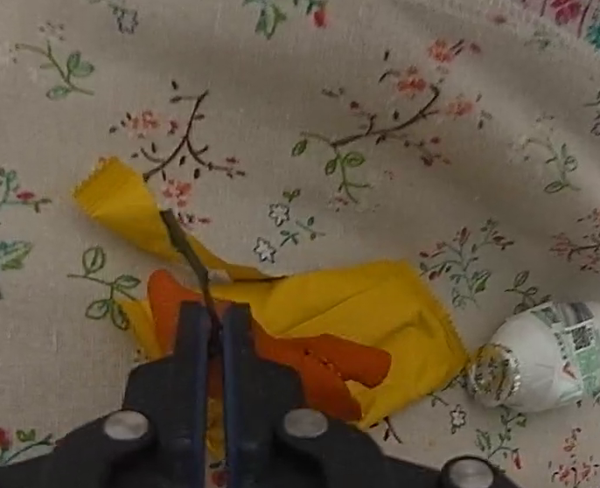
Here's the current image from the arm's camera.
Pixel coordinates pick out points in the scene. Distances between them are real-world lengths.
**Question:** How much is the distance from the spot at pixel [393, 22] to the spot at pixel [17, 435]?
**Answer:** 17.7 centimeters

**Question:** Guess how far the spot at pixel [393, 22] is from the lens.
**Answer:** 17.3 centimeters

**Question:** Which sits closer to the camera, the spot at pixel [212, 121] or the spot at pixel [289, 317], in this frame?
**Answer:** the spot at pixel [289, 317]

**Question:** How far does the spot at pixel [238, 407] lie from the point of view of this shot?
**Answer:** 8.9 centimeters

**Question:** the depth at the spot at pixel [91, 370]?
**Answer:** 14.8 centimeters

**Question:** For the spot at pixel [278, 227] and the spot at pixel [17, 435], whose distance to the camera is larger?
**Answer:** the spot at pixel [278, 227]

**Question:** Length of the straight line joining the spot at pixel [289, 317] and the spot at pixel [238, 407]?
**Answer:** 7.9 centimeters

